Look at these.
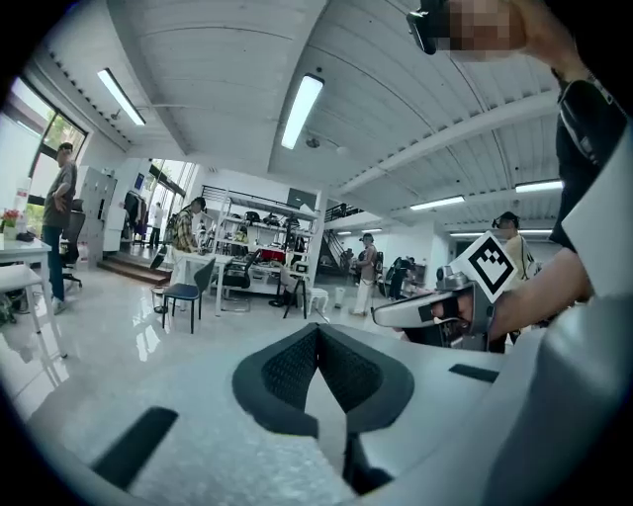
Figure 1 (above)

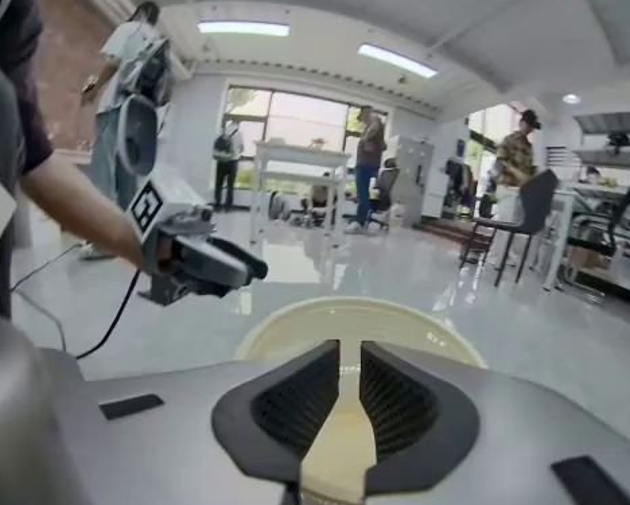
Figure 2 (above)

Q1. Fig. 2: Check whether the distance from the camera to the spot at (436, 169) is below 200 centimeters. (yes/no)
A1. no

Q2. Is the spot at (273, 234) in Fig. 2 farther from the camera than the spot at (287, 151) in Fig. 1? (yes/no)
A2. no

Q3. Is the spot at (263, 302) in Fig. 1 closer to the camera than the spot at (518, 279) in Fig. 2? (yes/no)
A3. no

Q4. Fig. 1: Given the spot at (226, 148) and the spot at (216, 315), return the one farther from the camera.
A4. spot at (226, 148)

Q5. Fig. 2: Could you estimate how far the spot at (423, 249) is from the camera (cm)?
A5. 200

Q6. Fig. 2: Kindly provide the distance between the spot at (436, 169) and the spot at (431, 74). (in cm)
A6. 238

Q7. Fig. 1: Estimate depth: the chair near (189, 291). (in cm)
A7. 127

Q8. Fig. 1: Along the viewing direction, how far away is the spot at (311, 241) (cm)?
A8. 354

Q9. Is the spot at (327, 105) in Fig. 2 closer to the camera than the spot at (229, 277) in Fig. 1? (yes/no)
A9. no

